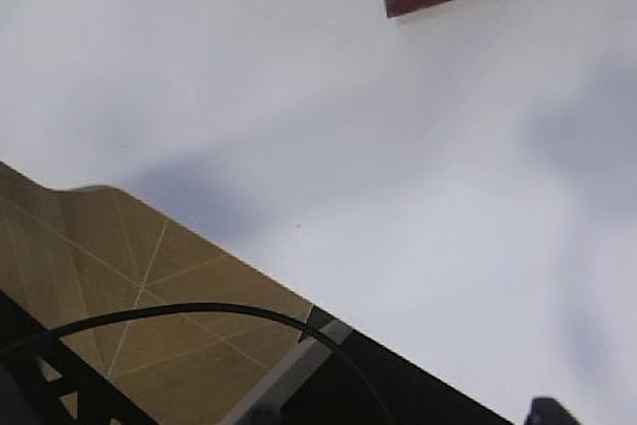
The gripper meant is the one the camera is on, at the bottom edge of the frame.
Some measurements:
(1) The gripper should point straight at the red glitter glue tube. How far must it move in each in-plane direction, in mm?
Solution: Right by 6 mm, up by 54 mm
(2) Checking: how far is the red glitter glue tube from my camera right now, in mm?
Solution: 339 mm
